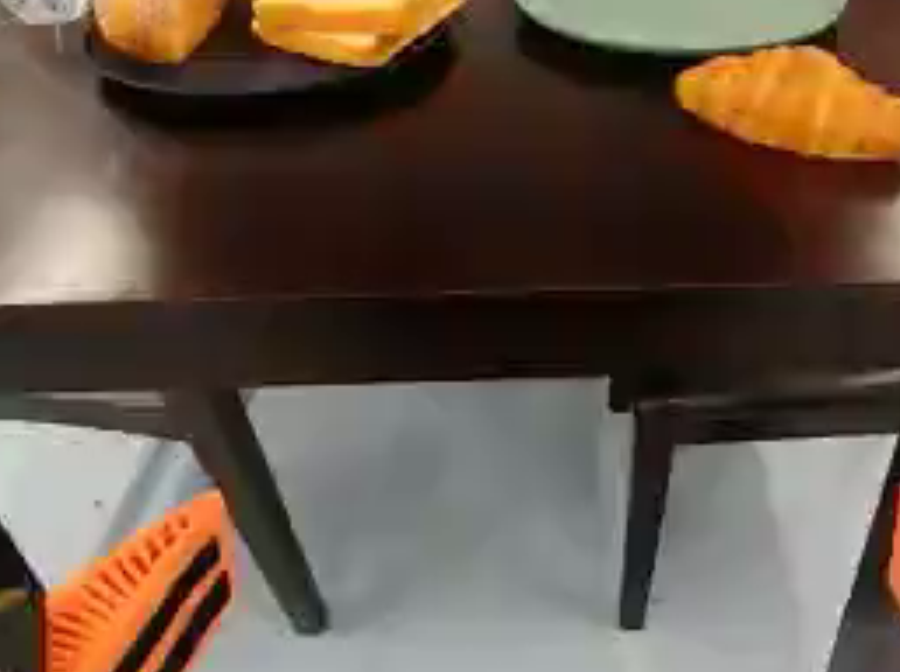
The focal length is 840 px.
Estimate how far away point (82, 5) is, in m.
0.63
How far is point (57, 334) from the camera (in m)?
0.40
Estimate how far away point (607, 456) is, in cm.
121.3
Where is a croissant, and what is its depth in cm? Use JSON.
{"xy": [782, 99], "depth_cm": 46.1}
